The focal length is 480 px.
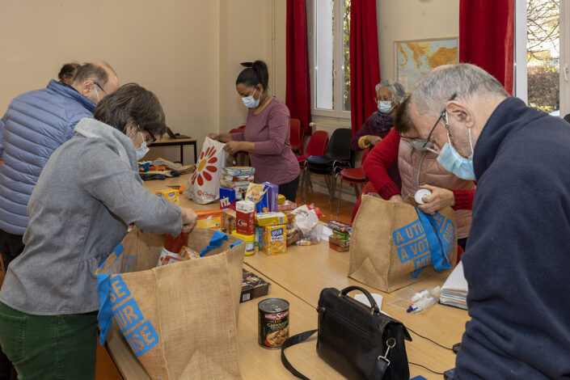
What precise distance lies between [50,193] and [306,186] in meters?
4.57

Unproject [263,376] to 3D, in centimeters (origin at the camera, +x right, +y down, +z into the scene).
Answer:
(-6, 49, 128)

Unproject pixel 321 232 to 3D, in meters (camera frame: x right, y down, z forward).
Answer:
(0.18, 0.21, 2.42)

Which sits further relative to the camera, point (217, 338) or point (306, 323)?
point (306, 323)

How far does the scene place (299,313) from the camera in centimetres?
163

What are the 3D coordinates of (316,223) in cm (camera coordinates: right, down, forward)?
(15, 16, 237)

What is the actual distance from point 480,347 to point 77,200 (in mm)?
1084

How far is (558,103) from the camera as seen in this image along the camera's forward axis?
13.4ft

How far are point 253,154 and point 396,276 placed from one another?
5.64 ft

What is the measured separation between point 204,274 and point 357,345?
1.40ft

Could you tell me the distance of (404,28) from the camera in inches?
203

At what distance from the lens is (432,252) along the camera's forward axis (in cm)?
185

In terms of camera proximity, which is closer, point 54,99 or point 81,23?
point 54,99

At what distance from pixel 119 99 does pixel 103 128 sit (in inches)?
6.0

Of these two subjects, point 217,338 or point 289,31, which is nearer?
point 217,338

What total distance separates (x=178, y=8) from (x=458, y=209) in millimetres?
5803

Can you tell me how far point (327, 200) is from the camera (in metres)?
6.42

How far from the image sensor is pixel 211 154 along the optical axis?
3105 mm

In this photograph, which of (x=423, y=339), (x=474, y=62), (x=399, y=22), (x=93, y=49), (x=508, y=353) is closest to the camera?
(x=508, y=353)

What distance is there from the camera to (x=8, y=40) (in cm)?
575

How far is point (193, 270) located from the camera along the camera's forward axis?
1.23 metres

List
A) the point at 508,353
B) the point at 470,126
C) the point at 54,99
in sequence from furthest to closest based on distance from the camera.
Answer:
1. the point at 54,99
2. the point at 470,126
3. the point at 508,353

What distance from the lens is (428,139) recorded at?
1.22m
